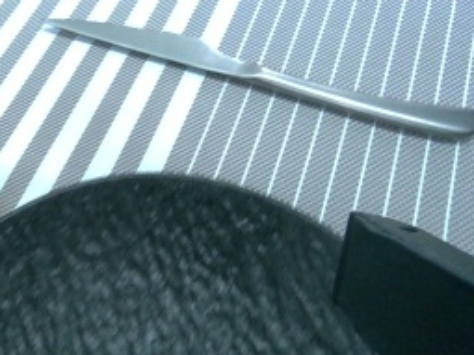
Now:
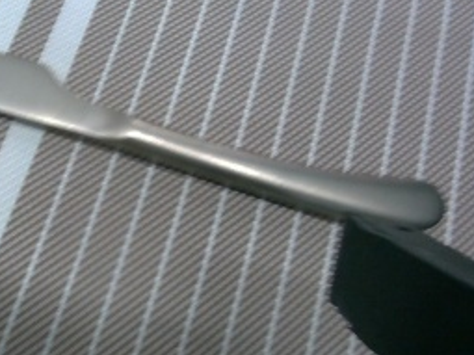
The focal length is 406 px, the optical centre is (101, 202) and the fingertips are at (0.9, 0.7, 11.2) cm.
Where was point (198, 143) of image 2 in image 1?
[304, 82]
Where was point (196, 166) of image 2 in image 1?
[303, 95]
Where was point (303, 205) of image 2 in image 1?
[378, 120]
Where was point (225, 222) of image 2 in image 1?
[323, 128]
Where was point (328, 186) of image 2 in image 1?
[395, 109]
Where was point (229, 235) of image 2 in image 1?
[326, 136]
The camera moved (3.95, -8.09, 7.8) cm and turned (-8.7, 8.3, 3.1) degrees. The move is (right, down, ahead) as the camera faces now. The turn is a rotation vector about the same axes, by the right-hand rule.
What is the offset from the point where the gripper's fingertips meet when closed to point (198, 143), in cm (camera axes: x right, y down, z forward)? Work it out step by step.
Same point in image 1: (304, 82)
Lens distortion: small
Without the rotation = (304, 82) rotated by (8.7, -8.3, -3.1) degrees = (236, 11)
Disparity in y = 11 - 143 = -132 px
Pixels from centre = 11 - 202 = -191 px
Depth = (focal length * move down - pixels from centre * move ahead) / disparity = (406 * (-8.09) - (-191) * 7.8) / (-132) = (-3284.54 - (-1489.8)) / (-132) = -1794.74 / (-132) = 13.6 cm
Right of the camera = (x - centre x) * depth / focal length = (198 - 101) * 13.6 / 406 = 3.2 cm
Down from the camera = (y - centre y) * depth / focal length = (143 - 202) * 13.6 / 406 = -2.0 cm
Offset = (right, down, depth) - fingertips = (3.2, -2.0, 13.6) - (0.9, 0.7, 11.2) = (2.3, -2.7, 2.4) cm
Would closing now pinch that exact spot? no
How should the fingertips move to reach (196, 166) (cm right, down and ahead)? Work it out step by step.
Same point in image 1: (303, 95)
Lens distortion: small
Without the rotation = (303, 95) rotated by (8.7, -8.3, -3.1) degrees = (235, 25)
Disparity in y = 25 - 166 = -141 px
Pixels from centre = 25 - 202 = -177 px
Depth = (focal length * move down - pixels from centre * move ahead) / disparity = (406 * (-8.09) - (-177) * 7.8) / (-141) = (-3284.54 - (-1380.6)) / (-141) = -1903.94 / (-141) = 13.5 cm
Right of the camera = (x - centre x) * depth / focal length = (196 - 101) * 13.5 / 406 = 3.2 cm
Down from the camera = (y - centre y) * depth / focal length = (166 - 202) * 13.5 / 406 = -1.2 cm
Offset = (right, down, depth) - fingertips = (3.2, -1.2, 13.5) - (0.9, 0.7, 11.2) = (2.3, -1.9, 2.3) cm
Would closing now pinch that exact spot? no
